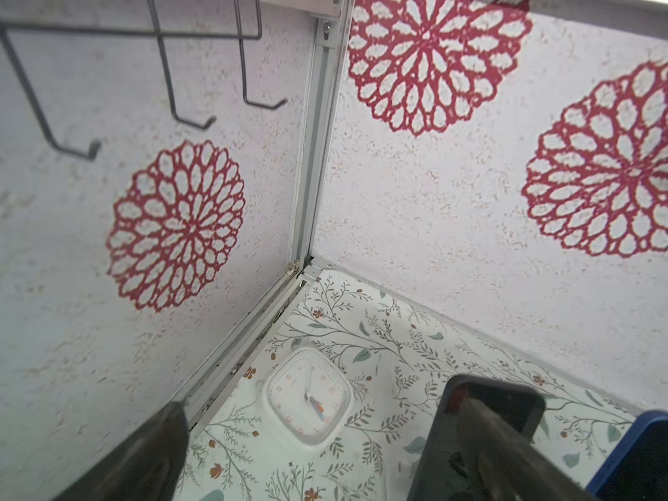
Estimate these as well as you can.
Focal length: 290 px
Prompt: What side-to-side motion aligns the claw with the white clock?
Response: left: 1.0 inches

Prompt: would 3 inches of forward travel leave the gripper short of the white clock
(yes/no)
Response: yes

